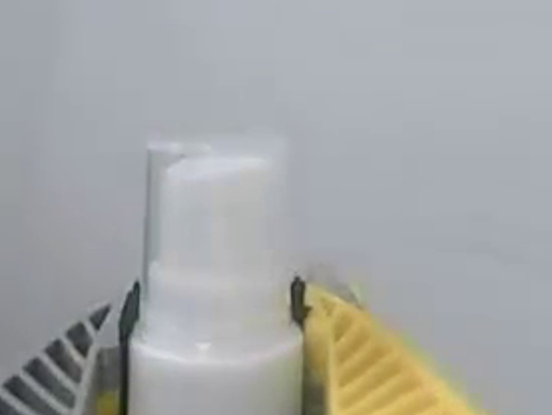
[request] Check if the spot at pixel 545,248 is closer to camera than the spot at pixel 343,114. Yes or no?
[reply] Yes.
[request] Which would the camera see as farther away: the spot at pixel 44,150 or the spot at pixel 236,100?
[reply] spot at pixel 44,150
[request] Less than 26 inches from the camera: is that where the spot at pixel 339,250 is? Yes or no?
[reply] No.
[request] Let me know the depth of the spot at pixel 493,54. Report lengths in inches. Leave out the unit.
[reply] 34.2
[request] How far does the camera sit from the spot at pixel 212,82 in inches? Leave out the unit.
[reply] 45.8
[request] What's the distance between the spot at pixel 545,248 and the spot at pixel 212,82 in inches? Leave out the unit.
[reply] 19.6
